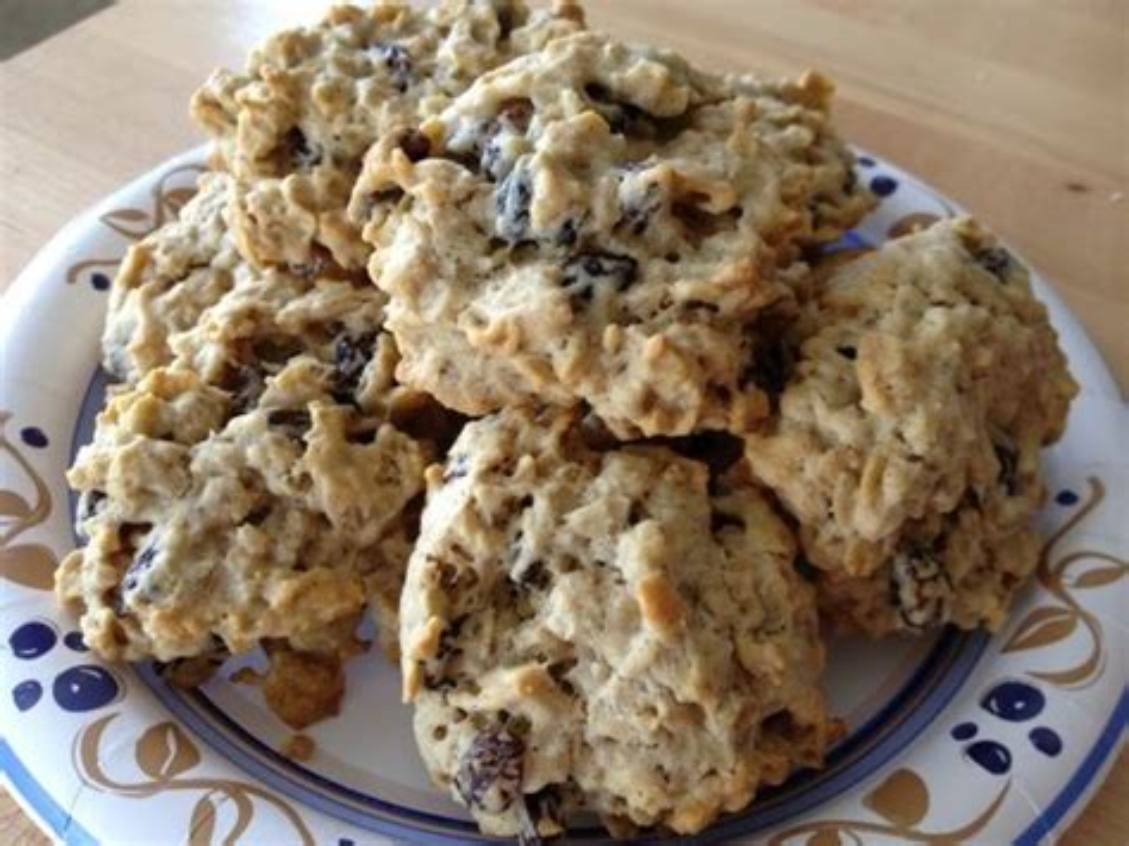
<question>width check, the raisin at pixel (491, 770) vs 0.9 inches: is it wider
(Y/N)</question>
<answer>N.</answer>
